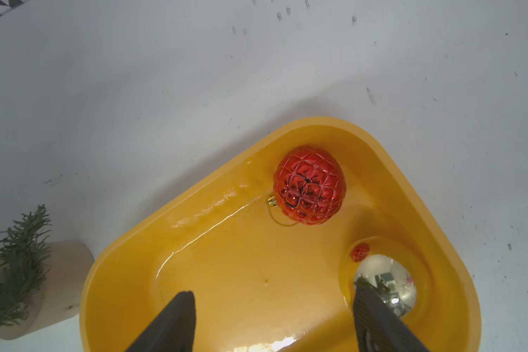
I'm aiming for the red ball at column 310, row 187: left or right from here?
right
Please estimate the fingertips' distance from the shallow yellow plastic tray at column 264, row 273. [inches]
4.6
If the hand keeps moving straight where it points, how far until the fingertips are level with the red ball at column 310, row 187 (inches)?
3.2
